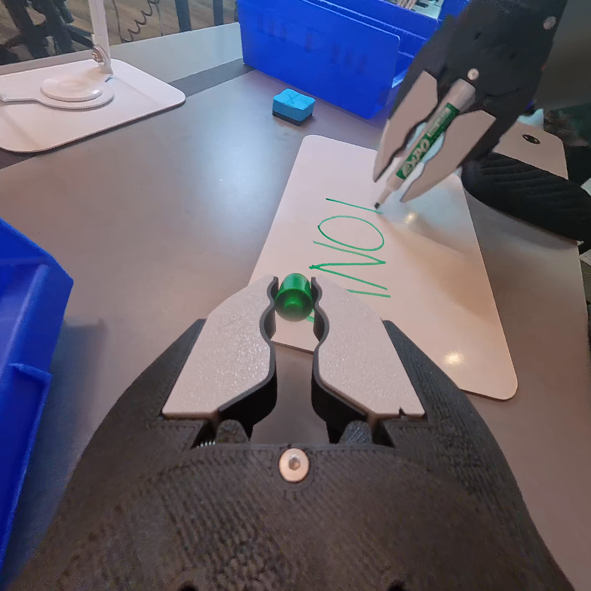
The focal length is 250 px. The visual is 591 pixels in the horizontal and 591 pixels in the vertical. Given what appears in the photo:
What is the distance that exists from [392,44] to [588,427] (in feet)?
1.531

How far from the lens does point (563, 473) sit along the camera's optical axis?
0.169 meters

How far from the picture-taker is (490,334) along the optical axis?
0.724ft

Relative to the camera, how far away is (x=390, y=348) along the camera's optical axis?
8.3cm

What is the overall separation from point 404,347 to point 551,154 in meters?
0.645

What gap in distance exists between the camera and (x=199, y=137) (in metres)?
0.312

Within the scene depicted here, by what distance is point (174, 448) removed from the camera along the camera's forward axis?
0.056 m

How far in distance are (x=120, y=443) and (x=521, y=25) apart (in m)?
0.316

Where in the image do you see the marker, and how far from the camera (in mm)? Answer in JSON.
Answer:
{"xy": [425, 150], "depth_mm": 231}

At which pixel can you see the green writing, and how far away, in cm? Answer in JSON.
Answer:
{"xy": [351, 243], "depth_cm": 25.4}

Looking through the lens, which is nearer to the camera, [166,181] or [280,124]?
[166,181]

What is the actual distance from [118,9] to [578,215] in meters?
3.936

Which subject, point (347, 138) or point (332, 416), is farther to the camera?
point (347, 138)

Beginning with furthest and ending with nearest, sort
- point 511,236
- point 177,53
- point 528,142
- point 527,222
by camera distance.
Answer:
point 528,142 → point 177,53 → point 527,222 → point 511,236

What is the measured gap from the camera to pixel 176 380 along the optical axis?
71mm

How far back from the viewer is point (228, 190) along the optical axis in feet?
0.882

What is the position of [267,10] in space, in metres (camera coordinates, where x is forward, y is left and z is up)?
(0.377, 0.043, 0.433)

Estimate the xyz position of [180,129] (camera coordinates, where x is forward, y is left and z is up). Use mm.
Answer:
(315, 146, 211)

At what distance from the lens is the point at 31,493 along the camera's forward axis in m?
0.125

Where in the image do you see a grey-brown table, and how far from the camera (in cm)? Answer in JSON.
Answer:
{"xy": [160, 207], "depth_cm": 24.0}
